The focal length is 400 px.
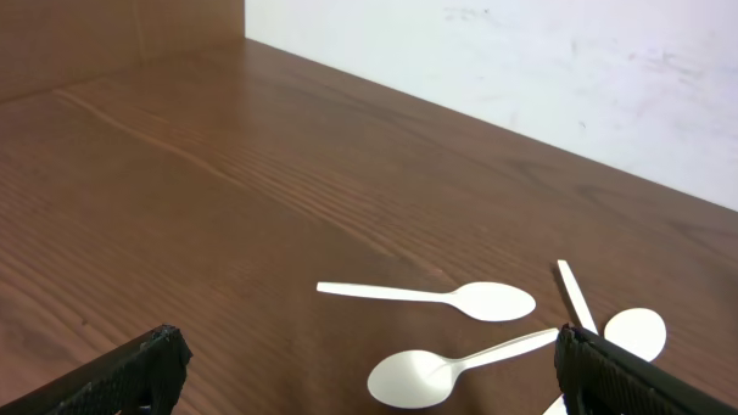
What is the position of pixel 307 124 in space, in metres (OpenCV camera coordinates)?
(-0.078, -0.105, 0.504)

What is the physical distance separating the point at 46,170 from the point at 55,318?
17.4 cm

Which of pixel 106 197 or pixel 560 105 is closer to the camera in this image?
pixel 106 197

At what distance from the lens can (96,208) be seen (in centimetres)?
32.9

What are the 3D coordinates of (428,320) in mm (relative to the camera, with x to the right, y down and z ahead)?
(44, 85, 298)

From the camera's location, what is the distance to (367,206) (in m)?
0.39

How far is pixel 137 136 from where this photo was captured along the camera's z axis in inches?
16.59

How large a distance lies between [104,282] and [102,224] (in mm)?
64

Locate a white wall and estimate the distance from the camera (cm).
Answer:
[559,62], 51.8 cm

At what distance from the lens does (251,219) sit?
351 millimetres

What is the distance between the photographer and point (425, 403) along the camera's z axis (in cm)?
23.8

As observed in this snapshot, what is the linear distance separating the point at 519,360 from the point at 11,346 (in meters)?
0.33

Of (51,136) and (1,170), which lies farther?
(51,136)

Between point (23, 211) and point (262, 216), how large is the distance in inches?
7.39

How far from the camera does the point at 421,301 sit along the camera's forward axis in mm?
311

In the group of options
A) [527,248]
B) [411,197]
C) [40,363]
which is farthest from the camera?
[411,197]

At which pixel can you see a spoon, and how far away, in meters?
[419,377], 0.251 meters

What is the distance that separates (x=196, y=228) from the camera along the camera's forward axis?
33.2cm

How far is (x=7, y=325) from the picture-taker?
0.24 meters
